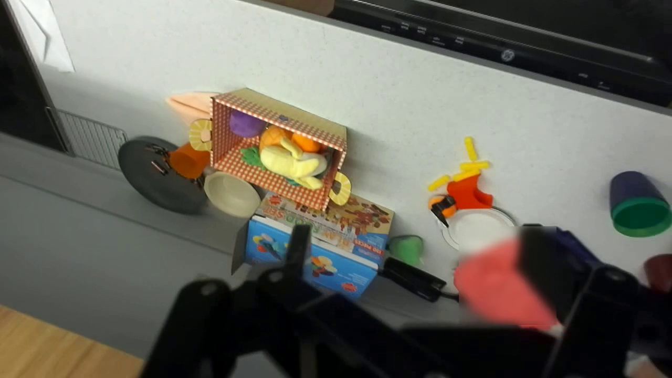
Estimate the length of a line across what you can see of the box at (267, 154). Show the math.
Actual size ≈ 18.4 cm
Edges: (256, 184), (288, 105)
Size in pixels = √((288 − 256)² + (184 − 105)²) = 85 px
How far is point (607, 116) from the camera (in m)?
0.626
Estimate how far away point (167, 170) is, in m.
1.032
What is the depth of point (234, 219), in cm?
111.3
